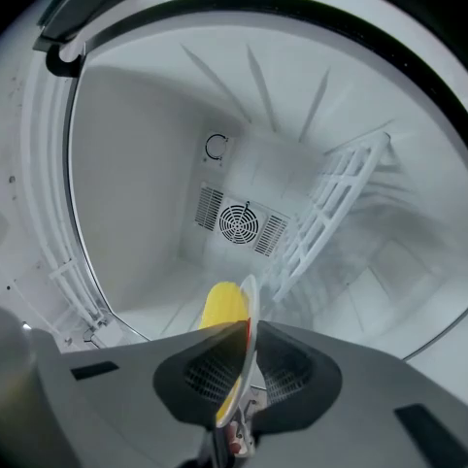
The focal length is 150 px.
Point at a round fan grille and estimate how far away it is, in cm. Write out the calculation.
Location: (239, 225)
Edge pixels: (224, 210), (254, 239)
Apparent size = sqrt((254 - 224)^2 + (239 - 210)^2) = 42 px
Actual size ≈ 8.4 cm
Depth = focal length * actual size / apparent size = 150 * 8.4 / 42 = 30.0 cm
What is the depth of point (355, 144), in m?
0.090
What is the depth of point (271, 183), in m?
0.245
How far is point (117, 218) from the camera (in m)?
0.158
